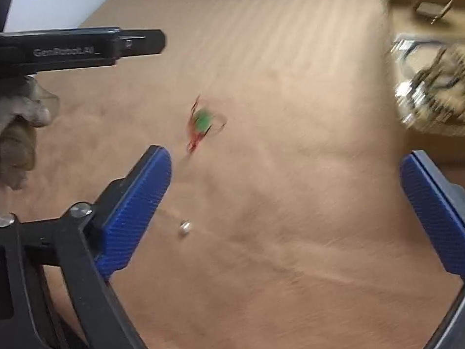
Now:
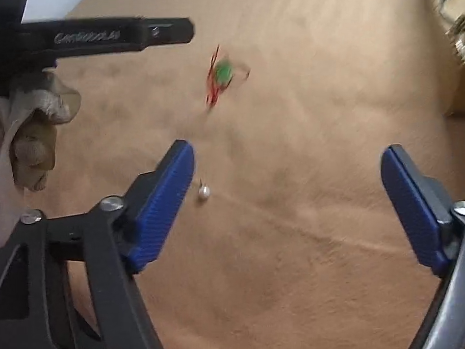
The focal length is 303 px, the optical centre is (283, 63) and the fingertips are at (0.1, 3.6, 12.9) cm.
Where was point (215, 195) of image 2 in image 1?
[194, 230]
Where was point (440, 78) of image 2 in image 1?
[397, 131]
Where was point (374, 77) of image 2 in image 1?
[336, 129]
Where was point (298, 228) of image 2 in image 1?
[266, 260]
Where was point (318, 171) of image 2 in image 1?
[283, 212]
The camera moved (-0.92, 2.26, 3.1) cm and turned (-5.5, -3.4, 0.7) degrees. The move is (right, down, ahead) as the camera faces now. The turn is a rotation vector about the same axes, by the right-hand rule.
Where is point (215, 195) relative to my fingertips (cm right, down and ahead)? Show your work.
Same point in image 1: (194, 230)
Lens distortion: too large to triangulate
Estimated depth ≈ 20.3 cm
Right of the camera ≈ -5.0 cm
Down from the camera ≈ 9.7 cm
Offset = (right, down, depth) - fingertips = (-5.0, 9.7, 20.3) - (0.1, 3.6, 12.9) = (-5.1, 6.1, 7.4) cm
Between the fingers? no
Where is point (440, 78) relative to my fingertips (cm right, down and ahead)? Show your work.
Same point in image 1: (397, 131)
Lens distortion: too large to triangulate
Estimated depth ≈ 21.8 cm
Right of the camera ≈ 12.5 cm
Down from the camera ≈ 1.2 cm
Offset = (right, down, depth) - fingertips = (12.5, 1.2, 21.8) - (0.1, 3.6, 12.9) = (12.4, -2.4, 8.9) cm
Between the fingers? no
